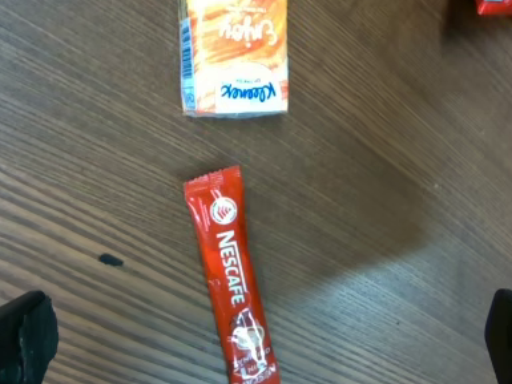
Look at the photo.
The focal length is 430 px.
Q: For the next grasp on the packet at [234, 59], shift left or shift right?
A: left
Q: For the next grasp on the red stick pack at [213, 192], shift left or shift right?
A: left
Q: How far does the arm still need to advance before the fingertips are even with the red stick pack at [213, 192], in mm?
A: 136
Q: Along the tool's pointing axis, how far past the tip is the packet at [234, 59], in mm?
A: 144
Q: Per the end effector's camera, does it need to go up or down to point at the packet at [234, 59]?
A: up
